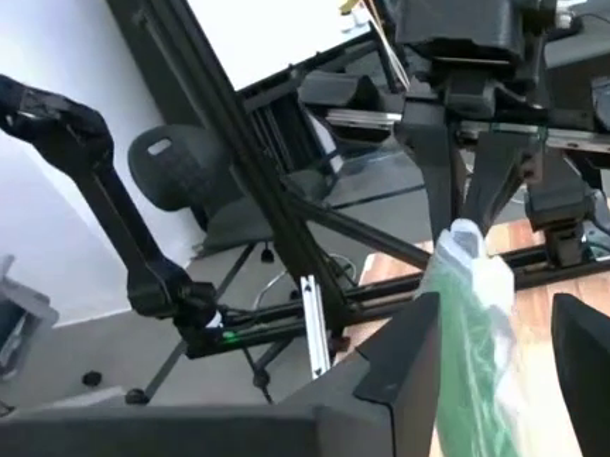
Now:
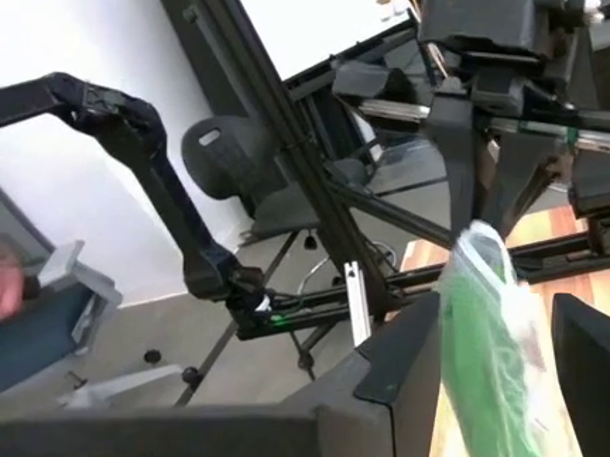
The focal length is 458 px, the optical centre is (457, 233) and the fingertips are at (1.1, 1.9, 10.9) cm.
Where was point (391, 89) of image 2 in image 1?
[359, 97]
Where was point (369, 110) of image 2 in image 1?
[335, 120]
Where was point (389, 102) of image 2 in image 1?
[354, 110]
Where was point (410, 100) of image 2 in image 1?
[376, 108]
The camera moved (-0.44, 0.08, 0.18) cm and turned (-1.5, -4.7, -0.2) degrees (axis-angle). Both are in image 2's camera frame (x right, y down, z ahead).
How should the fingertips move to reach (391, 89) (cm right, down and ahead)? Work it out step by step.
Match in image 1: (359, 97)
Lens distortion: small
Without the rotation = (359, 97) rotated by (1.5, 4.7, 0.2) degrees = (398, 86)
Parallax in x = 398 - 391 = 7 px, too small to triangulate
Depth by eye ~ 24.0 cm
Right of the camera = (x - centre x) * depth / focal length = (391 - 457) * 24.0 / 458 = -3.5 cm
Down from the camera = (y - centre y) * depth / focal length = (89 - 233) * 24.0 / 458 = -7.5 cm
From the fingertips = (right, down, depth) - fingertips = (-3.5, -7.5, 24.0) - (1.1, 1.9, 10.9) = (-4.6, -9.4, 13.1) cm
Would the fingertips close on that exact spot? no
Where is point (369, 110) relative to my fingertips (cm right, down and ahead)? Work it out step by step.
Match in image 1: (335, 120)
Lens distortion: small
Without the rotation = (335, 120) rotated by (1.5, 4.7, 0.2) degrees = (374, 109)
Parallax in x = 374 - 369 = 5 px, too small to triangulate
Depth by eye ~ 25.4 cm
Right of the camera = (x - centre x) * depth / focal length = (369 - 457) * 25.4 / 458 = -4.9 cm
Down from the camera = (y - centre y) * depth / focal length = (110 - 233) * 25.4 / 458 = -6.8 cm
From the fingertips = (right, down, depth) - fingertips = (-4.9, -6.8, 25.4) - (1.1, 1.9, 10.9) = (-6.0, -8.7, 14.5) cm
Would the fingertips close on that exact spot? no
